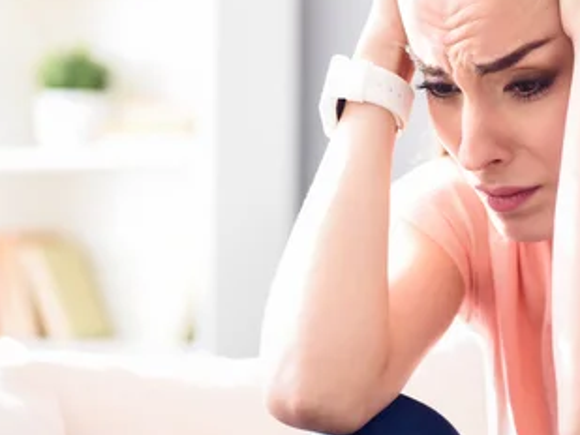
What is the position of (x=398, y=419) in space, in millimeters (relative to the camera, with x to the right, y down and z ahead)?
(102, 189, 1378)

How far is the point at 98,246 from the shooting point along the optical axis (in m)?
3.55

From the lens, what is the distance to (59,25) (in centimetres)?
354

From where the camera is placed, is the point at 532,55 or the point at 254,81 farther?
the point at 254,81

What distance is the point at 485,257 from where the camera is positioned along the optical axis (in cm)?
165

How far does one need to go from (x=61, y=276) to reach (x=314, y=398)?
6.89 feet

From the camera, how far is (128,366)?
179 centimetres

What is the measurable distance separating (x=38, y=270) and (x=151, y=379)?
1.67 metres

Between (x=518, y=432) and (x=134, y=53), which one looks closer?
(x=518, y=432)

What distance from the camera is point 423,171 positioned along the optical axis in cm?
169

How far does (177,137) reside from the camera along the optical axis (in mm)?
3154

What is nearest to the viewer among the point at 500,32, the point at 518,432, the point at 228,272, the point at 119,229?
the point at 500,32

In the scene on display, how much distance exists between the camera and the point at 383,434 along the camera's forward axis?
136 centimetres

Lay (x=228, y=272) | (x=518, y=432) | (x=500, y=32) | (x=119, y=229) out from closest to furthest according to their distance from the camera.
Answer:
(x=500, y=32)
(x=518, y=432)
(x=228, y=272)
(x=119, y=229)

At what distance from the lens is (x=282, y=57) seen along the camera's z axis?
305cm

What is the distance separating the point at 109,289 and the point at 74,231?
19 cm

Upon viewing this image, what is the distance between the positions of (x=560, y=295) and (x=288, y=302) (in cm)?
32

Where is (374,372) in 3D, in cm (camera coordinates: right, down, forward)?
(8, 15, 141)

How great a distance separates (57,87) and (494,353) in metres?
1.88

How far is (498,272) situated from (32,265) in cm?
194

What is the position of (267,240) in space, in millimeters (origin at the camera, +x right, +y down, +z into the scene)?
(-47, 49, 3055)

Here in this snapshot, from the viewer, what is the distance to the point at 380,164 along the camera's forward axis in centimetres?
152

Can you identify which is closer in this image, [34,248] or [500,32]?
[500,32]
